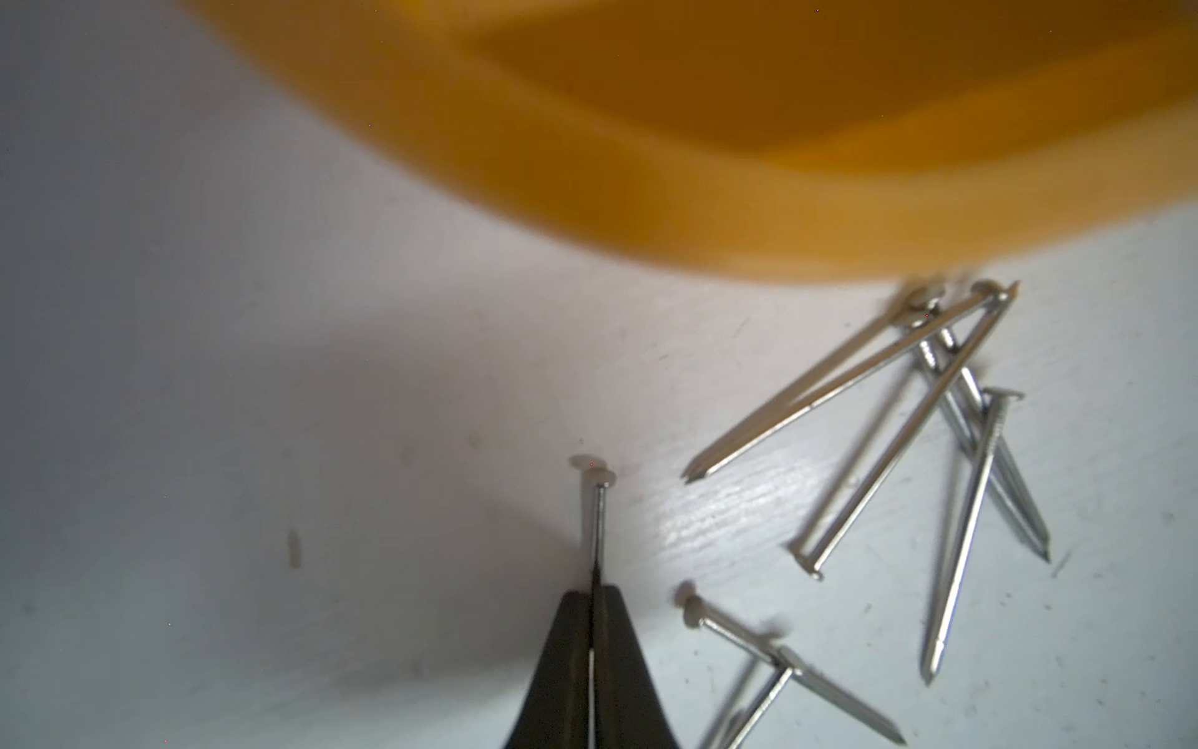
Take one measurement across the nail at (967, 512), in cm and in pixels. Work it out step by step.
Real size ≈ 5.8 cm
Edge pixels: (922, 663), (1005, 390)
Size in the image = √((1005 - 922)² + (663 - 390)²) = 285 px
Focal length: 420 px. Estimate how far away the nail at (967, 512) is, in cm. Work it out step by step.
Depth = focal length × real size / size in the image = 420 × 5.8 / 285 = 8.5 cm
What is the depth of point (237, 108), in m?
0.061
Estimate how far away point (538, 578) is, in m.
0.076
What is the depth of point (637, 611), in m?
0.080
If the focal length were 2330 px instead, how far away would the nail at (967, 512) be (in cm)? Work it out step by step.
Depth = focal length × real size / size in the image = 2330 × 5.8 / 285 = 47.4 cm
